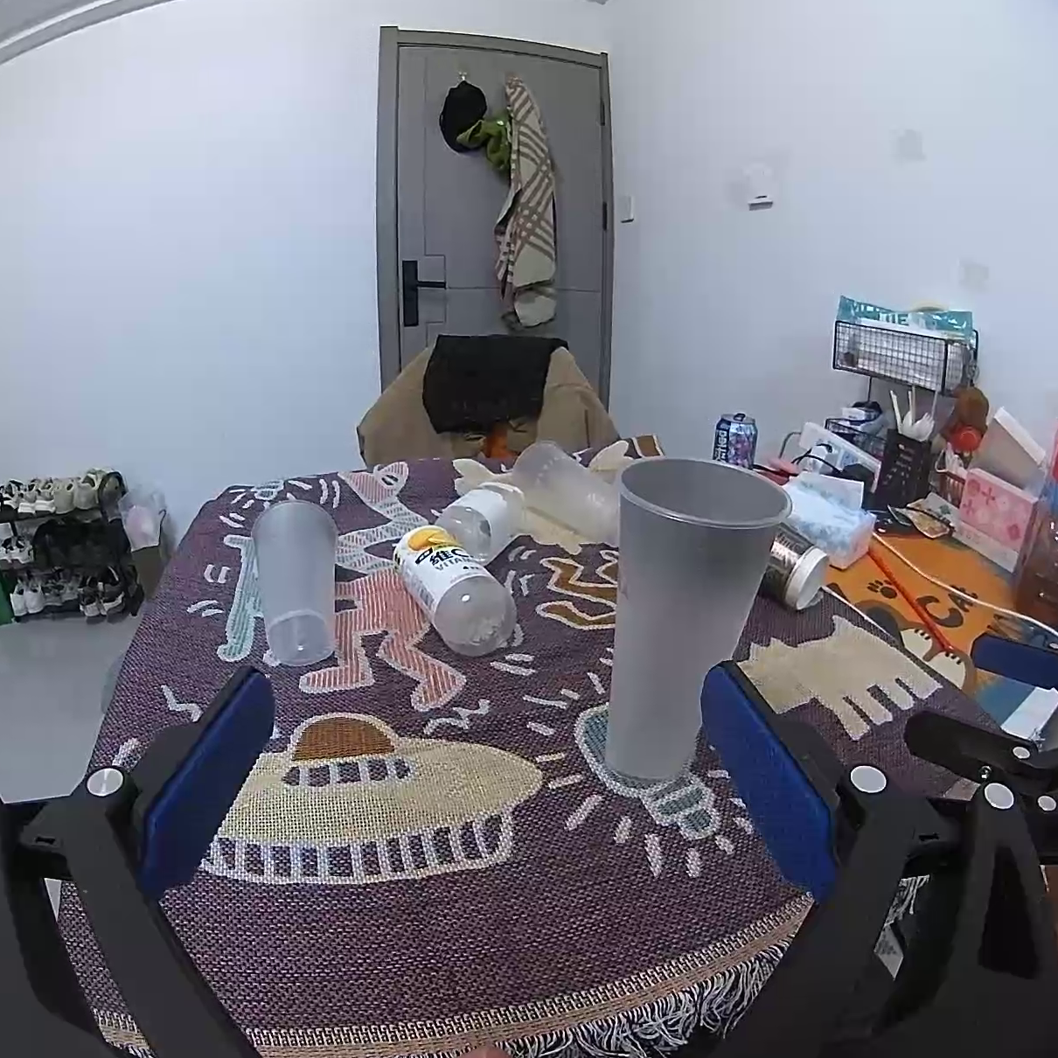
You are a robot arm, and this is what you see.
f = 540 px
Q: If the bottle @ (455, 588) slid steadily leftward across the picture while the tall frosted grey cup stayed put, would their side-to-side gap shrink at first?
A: no
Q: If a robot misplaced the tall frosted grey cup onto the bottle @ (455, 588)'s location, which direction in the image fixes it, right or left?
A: right
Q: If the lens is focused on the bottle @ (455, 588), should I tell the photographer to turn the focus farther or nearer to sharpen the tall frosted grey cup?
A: nearer
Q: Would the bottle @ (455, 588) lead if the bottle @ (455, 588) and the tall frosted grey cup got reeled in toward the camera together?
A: no
